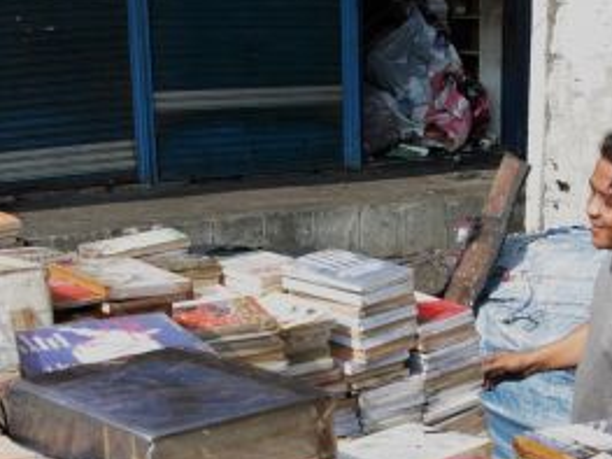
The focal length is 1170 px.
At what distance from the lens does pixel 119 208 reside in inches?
383

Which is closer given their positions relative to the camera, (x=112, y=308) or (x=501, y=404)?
(x=112, y=308)

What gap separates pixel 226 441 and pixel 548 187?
17.9 feet

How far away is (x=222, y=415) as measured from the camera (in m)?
2.16

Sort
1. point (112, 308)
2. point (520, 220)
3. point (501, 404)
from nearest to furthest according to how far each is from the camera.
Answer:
point (112, 308) < point (501, 404) < point (520, 220)

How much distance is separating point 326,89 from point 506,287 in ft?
16.9

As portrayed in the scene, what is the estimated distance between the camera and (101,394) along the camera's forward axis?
2.36 metres

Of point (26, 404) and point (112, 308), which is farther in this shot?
point (112, 308)

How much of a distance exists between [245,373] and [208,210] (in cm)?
705

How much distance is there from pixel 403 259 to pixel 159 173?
241 centimetres

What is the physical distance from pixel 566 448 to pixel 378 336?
930 mm

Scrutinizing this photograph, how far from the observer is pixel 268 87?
11.1 m

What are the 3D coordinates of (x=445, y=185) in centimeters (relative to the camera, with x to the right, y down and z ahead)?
(128, -41, 1071)

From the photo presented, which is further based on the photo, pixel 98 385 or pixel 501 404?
pixel 501 404

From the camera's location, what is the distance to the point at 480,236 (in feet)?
22.7

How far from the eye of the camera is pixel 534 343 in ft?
20.8

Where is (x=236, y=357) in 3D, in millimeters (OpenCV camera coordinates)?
(-195, 359, 3275)

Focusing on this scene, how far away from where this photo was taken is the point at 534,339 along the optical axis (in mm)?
6338

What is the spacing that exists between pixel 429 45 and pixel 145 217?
14.9ft

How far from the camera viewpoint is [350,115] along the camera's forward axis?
454 inches

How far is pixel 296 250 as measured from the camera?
9.53 m

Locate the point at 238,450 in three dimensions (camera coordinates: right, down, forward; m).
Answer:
(-0.12, 0.41, 2.16)

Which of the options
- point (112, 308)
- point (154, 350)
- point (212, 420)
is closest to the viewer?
point (212, 420)
